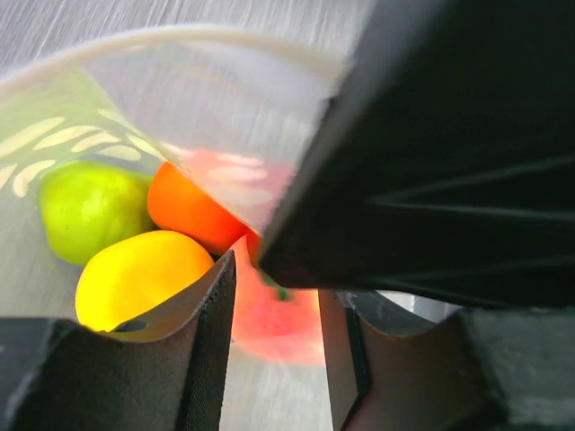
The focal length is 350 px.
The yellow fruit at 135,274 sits 18.6 cm from the camera.
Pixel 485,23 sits 3.0 cm from the camera.
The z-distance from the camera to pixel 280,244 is 6.6 cm.
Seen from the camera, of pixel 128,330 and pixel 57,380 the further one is pixel 128,330.
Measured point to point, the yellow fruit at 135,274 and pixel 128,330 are 12.1 cm apart.
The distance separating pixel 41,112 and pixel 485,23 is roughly 34.8 cm.
